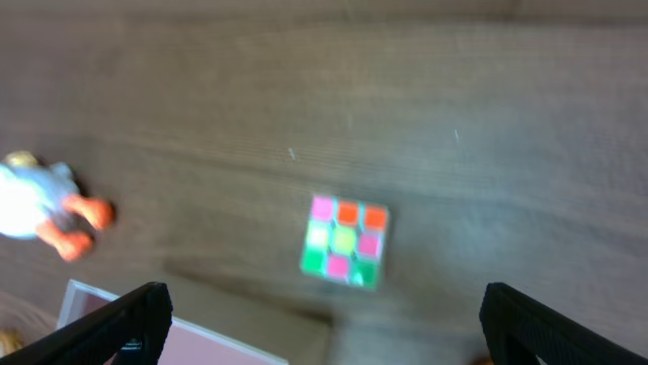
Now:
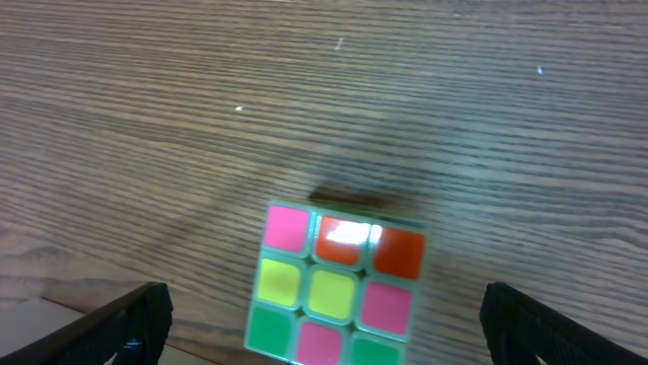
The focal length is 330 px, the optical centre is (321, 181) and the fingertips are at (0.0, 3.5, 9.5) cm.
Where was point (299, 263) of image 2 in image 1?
[328, 227]
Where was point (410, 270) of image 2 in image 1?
[379, 226]
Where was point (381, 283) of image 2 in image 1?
[366, 233]
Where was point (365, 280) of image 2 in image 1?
[359, 233]
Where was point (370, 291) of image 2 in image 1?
[361, 237]
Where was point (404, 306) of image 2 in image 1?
[376, 242]
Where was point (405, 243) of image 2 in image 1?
[377, 214]
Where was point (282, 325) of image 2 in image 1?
[321, 257]
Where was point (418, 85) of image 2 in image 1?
[391, 142]
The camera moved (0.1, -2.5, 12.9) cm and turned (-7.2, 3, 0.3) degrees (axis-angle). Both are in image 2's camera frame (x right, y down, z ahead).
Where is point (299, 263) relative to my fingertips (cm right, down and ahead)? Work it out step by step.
Match in image 1: (328, 227)
Lens distortion: small
Corrected for the turn = (328, 227) rotated by (7.2, -3, -0.3) degrees = (311, 185)
Parallax in y = 185 - 263 = -78 px
Pixels from centre = 185 - 181 = 4 px
Depth = (focal length * move down - pixels from centre * move ahead) / parallax = (330 * (-2.5) - 4 * 12.9) / (-78) = (-825 - 51.6) / (-78) = -876.6 / (-78) = 11.2 cm
Right of the camera = (x - centre x) * depth / focal length = (299 - 321) * 11.2 / 330 = -0.7 cm
Down from the camera = (y - centre y) * depth / focal length = (263 - 181) * 11.2 / 330 = 2.8 cm
Offset = (right, down, depth) - fingertips = (-0.7, 2.8, 11.2) - (0.0, 3.5, 9.5) = (-0.7, -0.7, 1.7) cm
Is that point where the fingertips would close? no
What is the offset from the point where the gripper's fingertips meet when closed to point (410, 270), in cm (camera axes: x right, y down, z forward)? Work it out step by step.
Match in image 1: (379, 226)
Lens distortion: small
Corrected for the turn = (379, 226) rotated by (7.2, -3, -0.3) degrees = (361, 184)
Parallax in y = 184 - 270 = -86 px
Pixels from centre = 184 - 181 = 3 px
Depth = (focal length * move down - pixels from centre * move ahead) / parallax = (330 * (-2.5) - 3 * 12.9) / (-86) = (-825 - 38.7) / (-86) = -863.7 / (-86) = 10.0 cm
Right of the camera = (x - centre x) * depth / focal length = (410 - 321) * 10.0 / 330 = 2.7 cm
Down from the camera = (y - centre y) * depth / focal length = (270 - 181) * 10.0 / 330 = 2.7 cm
Offset = (right, down, depth) - fingertips = (2.7, 2.7, 10.0) - (0.0, 3.5, 9.5) = (2.7, -0.8, 0.5) cm
Is that point where the fingertips would close? maybe
